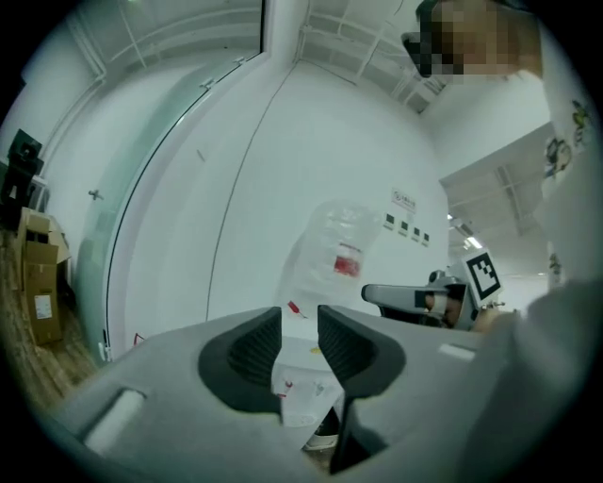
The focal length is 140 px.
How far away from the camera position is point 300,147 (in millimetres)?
798

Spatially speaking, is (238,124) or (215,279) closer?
(215,279)

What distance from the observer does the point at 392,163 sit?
3.105 feet

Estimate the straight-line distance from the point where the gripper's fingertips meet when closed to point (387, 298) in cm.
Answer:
10.6

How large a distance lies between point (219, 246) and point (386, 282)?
962mm

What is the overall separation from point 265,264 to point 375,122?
59.29 inches

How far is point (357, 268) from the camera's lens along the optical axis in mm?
482

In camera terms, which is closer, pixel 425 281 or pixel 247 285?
pixel 247 285

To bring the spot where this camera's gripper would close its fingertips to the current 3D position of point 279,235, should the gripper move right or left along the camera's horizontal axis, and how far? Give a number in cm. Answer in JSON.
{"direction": "left", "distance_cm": 11.5}

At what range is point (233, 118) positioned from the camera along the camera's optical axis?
2.362ft

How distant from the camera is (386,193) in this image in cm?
87.8

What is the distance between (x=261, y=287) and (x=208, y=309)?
0.943ft

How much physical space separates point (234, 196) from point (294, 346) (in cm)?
70.2

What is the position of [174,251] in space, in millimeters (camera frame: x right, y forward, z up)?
(-632, 576, -62)

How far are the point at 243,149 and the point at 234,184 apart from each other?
24.2 centimetres

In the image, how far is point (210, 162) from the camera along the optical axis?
677 mm

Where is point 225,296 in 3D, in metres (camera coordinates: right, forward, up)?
(-0.355, 0.600, -0.273)

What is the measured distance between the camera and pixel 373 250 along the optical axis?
0.790 meters

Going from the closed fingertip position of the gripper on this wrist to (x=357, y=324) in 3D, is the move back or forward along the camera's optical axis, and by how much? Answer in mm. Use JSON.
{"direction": "back", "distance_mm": 34}

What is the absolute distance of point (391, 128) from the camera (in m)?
1.039

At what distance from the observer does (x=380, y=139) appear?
968 millimetres

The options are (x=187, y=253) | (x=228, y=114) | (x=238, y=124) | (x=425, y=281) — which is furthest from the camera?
(x=425, y=281)

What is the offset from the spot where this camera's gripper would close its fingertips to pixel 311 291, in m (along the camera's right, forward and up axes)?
(0.027, 0.359, -0.128)

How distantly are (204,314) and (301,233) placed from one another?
63.1cm

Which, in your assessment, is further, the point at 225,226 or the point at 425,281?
the point at 425,281

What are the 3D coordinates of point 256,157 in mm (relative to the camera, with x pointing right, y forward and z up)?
(-254, 734, 470)

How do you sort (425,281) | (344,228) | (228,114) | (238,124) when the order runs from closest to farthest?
(344,228) → (228,114) → (238,124) → (425,281)
